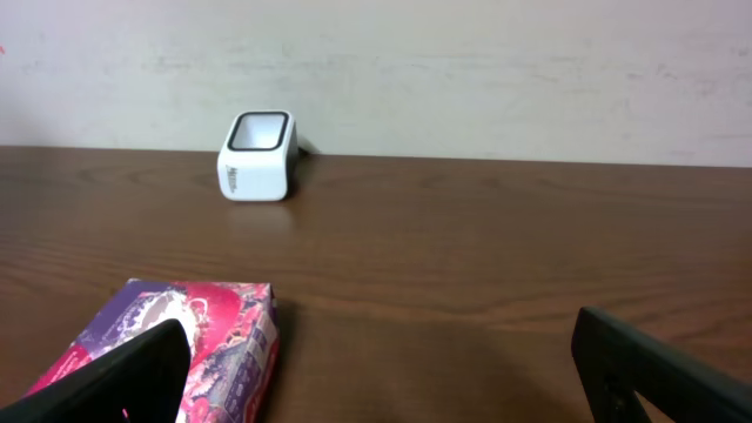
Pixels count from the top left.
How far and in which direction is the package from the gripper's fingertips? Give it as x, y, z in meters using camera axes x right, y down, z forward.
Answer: -0.096, 0.032, 0.156
